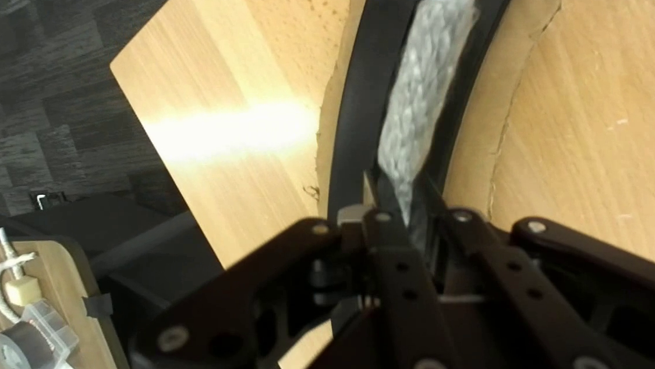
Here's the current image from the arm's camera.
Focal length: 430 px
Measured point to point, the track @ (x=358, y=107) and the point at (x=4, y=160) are 2481mm apart.
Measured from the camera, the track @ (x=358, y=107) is 232mm away.
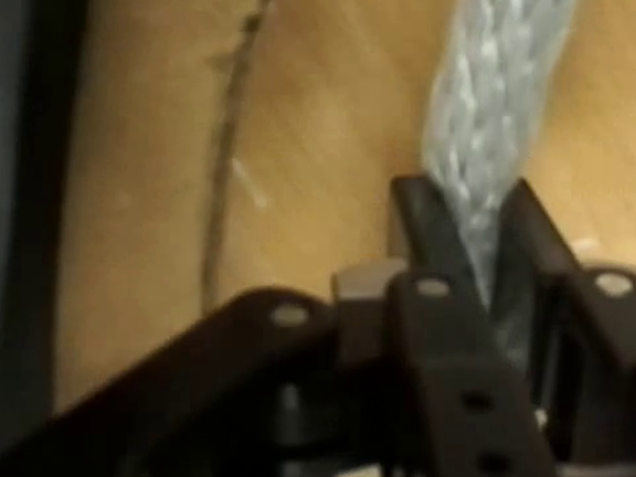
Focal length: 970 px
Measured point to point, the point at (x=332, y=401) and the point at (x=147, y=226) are 34mm apart.
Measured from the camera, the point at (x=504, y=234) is 160mm away.
